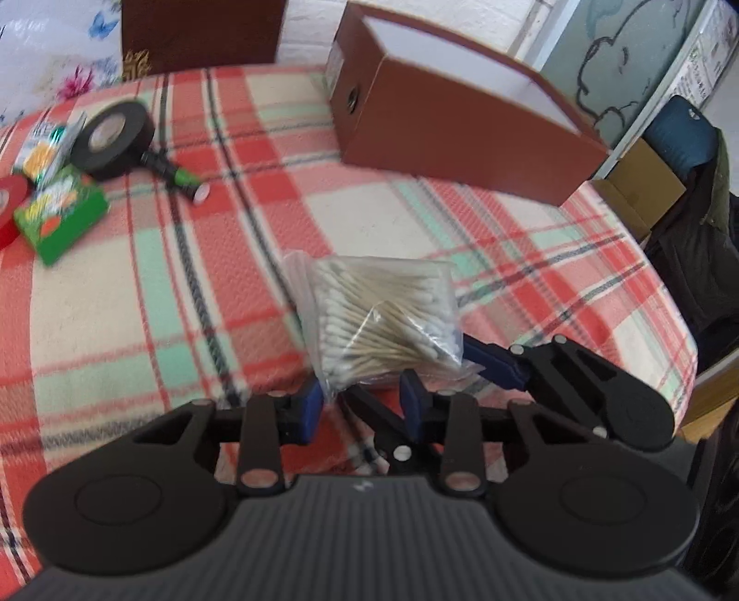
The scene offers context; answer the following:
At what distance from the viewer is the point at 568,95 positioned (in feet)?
2.284

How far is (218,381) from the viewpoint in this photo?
15.7 centimetres

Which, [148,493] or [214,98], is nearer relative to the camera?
[148,493]

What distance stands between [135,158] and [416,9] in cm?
48.4

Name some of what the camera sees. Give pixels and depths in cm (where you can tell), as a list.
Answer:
- green packet (60, 215)
- foil packet (46, 144)
- plaid tablecloth (153, 296): 16.9 cm
- red tape roll (7, 208)
- brown open box (462, 120): 24.2 cm
- black tape roll (113, 139): 19.2 cm

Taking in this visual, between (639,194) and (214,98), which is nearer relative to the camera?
(214,98)

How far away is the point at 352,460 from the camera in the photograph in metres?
0.153

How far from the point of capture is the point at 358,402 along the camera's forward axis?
0.143m

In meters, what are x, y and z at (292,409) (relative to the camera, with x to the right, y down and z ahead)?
(-0.021, 0.035, 0.102)

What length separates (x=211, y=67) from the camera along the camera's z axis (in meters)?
0.339

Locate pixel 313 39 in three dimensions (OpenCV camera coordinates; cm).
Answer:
(-6.9, -37.4, 39.4)

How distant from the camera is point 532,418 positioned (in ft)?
0.270

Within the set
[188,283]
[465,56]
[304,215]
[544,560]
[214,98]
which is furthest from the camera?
[465,56]

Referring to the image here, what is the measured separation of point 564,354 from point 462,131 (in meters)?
0.196

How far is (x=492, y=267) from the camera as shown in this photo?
0.851 feet

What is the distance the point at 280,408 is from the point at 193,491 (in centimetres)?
4.9

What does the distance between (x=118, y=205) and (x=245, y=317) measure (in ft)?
0.440

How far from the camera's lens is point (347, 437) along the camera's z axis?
0.523 ft
